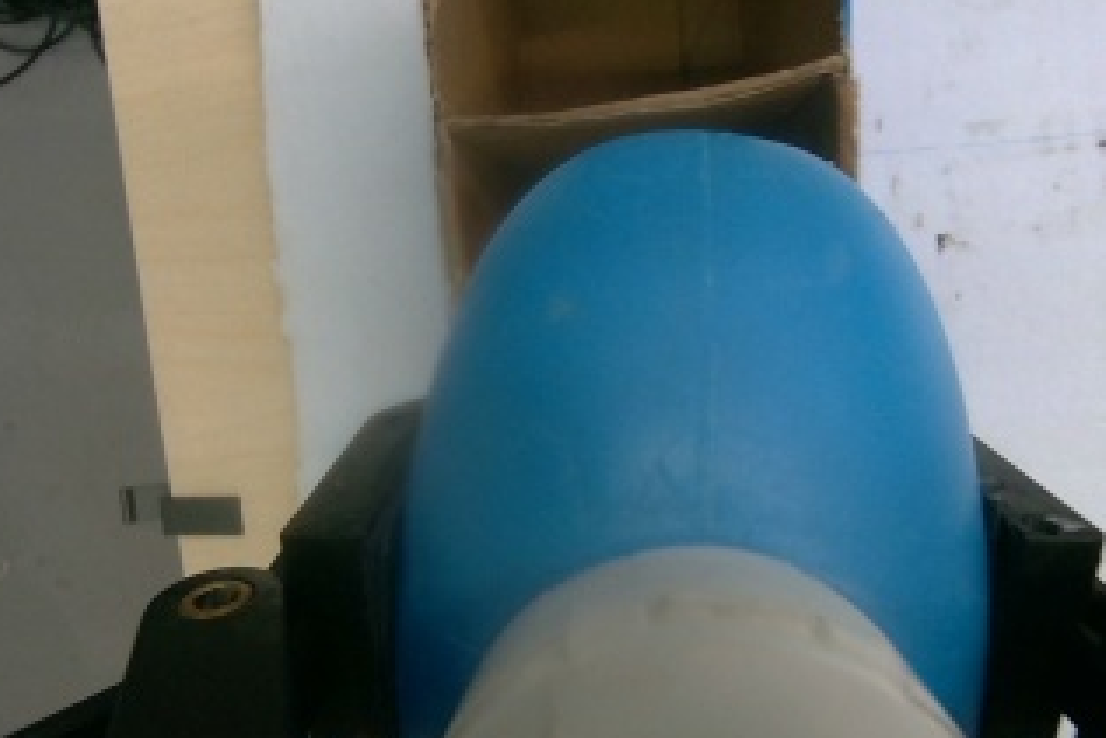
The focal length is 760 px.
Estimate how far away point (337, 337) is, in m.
0.370
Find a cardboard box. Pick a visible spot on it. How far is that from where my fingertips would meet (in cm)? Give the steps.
Where the fingertips would meet: pixel (643, 450), depth: about 11.4 cm
Cardboard box: pixel (575, 61), depth: about 33.0 cm
Forward = object depth - fingertip depth = 33.0 - 11.4 = 21.6 cm
Right of the fingertips: about -1.1 cm
Down from the fingertips: about -15.5 cm
Straight-line distance = sqrt(forward^2 + right^2 + down^2) = sqrt(21.6^2 + (-1.1)^2 + (-15.5)^2) = 26.6 cm
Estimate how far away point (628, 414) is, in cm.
6.6
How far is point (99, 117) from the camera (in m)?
1.033
